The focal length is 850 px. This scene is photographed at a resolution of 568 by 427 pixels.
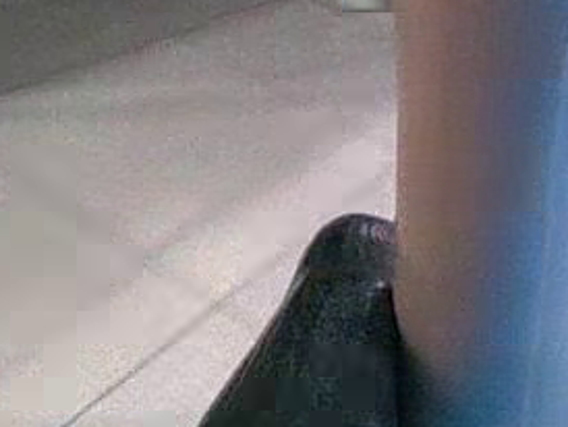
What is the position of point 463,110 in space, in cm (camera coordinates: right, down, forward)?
(1.3, -0.7, 5.8)

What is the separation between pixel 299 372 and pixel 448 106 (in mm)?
22

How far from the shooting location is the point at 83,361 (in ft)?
3.130

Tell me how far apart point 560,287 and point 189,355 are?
0.942 m

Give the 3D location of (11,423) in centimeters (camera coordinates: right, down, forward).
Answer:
(-26.5, 20.7, 89.4)

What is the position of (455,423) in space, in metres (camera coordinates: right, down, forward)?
(0.014, 0.017, 0.068)

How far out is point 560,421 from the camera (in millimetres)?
65

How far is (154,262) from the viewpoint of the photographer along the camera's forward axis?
3.536 ft

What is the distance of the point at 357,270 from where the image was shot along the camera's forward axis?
0.071 meters

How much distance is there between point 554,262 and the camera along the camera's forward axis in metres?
0.060

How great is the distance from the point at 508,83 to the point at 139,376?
0.929 metres

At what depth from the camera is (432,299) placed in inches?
2.59

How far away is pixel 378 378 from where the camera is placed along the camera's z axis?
0.063 metres

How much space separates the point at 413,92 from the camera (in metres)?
0.061

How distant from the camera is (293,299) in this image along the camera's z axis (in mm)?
71
